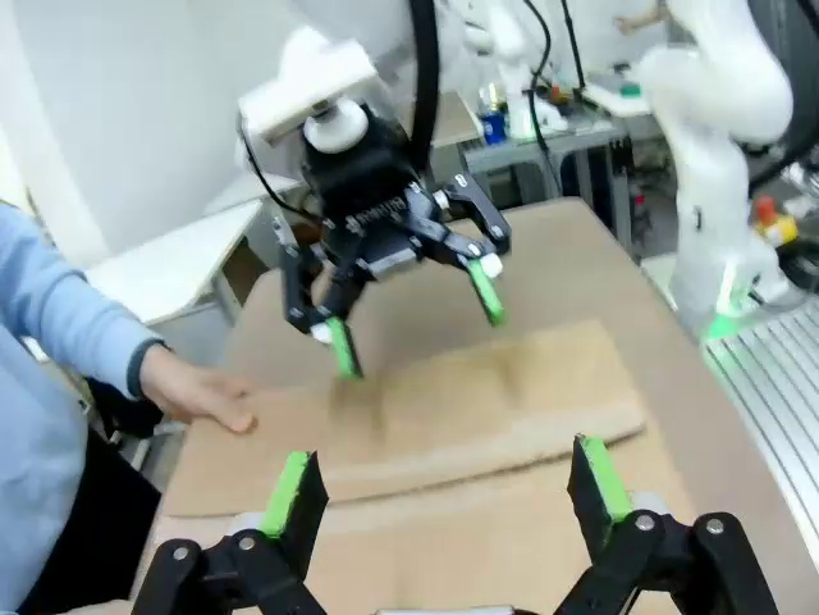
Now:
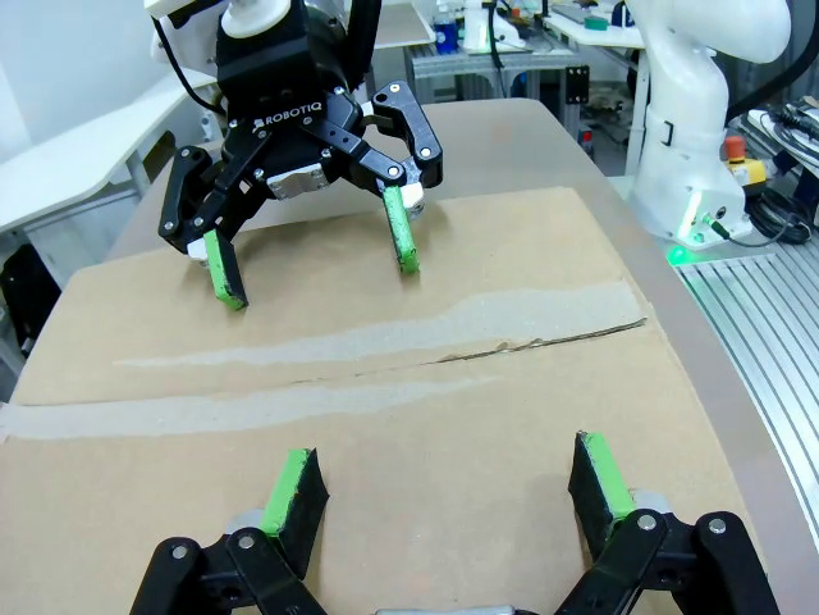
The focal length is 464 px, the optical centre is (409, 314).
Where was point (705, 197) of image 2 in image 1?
[739, 270]
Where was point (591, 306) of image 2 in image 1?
[609, 420]
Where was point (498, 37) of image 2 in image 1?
[541, 122]
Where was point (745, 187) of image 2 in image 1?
[778, 248]
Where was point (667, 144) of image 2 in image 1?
[698, 227]
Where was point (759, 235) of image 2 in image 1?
[795, 290]
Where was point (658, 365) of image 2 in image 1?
[656, 460]
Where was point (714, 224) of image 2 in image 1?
[750, 293]
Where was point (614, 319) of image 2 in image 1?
[626, 428]
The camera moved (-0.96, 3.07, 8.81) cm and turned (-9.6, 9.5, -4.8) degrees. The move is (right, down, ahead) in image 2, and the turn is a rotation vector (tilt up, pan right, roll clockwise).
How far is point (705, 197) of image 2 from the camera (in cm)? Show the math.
Same point in image 1: (739, 270)
Lens distortion: too large to triangulate
Depth by eye ≈ 53.0 cm
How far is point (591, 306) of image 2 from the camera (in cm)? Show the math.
Same point in image 1: (609, 420)
Lens distortion: too large to triangulate
Depth by eye ≈ 20.3 cm
